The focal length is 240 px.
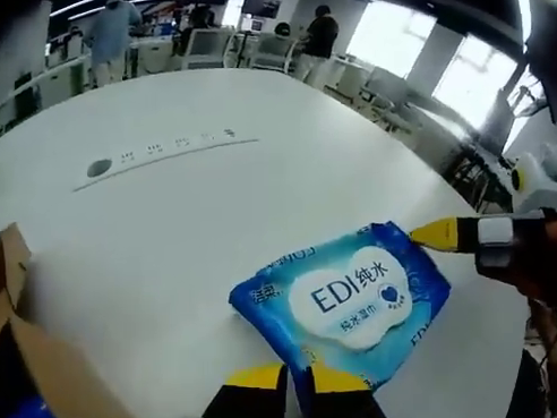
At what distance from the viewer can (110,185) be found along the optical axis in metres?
0.24

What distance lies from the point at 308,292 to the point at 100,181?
287 mm

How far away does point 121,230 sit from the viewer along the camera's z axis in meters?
0.20

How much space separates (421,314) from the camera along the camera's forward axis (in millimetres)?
154

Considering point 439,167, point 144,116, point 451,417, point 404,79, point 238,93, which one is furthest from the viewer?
point 404,79

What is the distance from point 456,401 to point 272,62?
3.17m

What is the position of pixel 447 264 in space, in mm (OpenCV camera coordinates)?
(246, 70, 277)

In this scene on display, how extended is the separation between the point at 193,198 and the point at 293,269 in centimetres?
14.7

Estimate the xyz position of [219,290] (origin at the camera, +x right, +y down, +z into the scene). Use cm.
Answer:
(-5.0, 6.5, 18.4)

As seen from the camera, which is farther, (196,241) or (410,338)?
(196,241)

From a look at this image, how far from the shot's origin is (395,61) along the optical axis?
3311 millimetres

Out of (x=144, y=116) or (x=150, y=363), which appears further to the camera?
(x=144, y=116)

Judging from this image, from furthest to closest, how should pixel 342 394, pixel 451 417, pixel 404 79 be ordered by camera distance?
1. pixel 404 79
2. pixel 451 417
3. pixel 342 394

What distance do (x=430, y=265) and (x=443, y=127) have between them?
1.86 m

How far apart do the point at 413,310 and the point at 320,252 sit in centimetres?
9.2

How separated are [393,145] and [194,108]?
48.4 centimetres

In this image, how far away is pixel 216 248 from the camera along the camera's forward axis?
21.4 cm

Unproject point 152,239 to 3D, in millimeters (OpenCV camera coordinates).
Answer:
(-121, 24, 205)

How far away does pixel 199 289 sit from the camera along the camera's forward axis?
0.18 m

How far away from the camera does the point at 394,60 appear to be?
332.2 cm

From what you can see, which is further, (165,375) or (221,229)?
(221,229)

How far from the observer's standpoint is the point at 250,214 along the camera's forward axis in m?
0.26

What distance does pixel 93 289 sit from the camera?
0.15 meters
